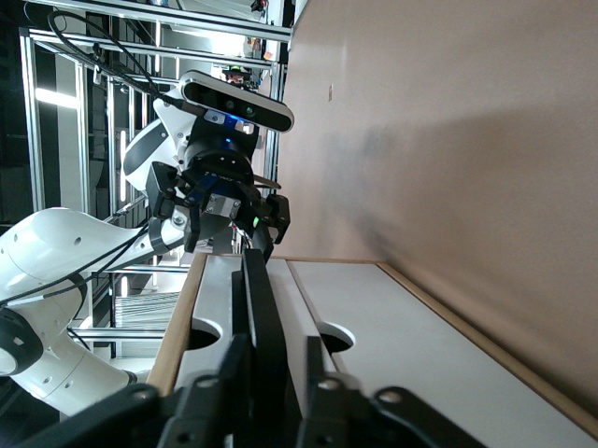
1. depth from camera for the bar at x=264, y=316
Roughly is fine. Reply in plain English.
The camera sees the bar at x=264, y=316 at a depth of 17 centimetres.
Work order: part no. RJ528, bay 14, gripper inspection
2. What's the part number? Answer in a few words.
RJ528
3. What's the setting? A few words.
a robotics lab or workshop
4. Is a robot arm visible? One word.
Yes
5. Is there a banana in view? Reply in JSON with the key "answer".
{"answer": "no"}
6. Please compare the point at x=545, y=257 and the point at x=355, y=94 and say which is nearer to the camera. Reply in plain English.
Of the point at x=545, y=257 and the point at x=355, y=94, nearest the camera position is the point at x=545, y=257.
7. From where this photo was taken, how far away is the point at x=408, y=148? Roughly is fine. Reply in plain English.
The camera sees the point at x=408, y=148 at a depth of 37 centimetres.
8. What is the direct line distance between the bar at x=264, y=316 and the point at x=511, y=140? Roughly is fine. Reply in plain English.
Going straight from the bar at x=264, y=316 to the point at x=511, y=140 covers 19 centimetres.
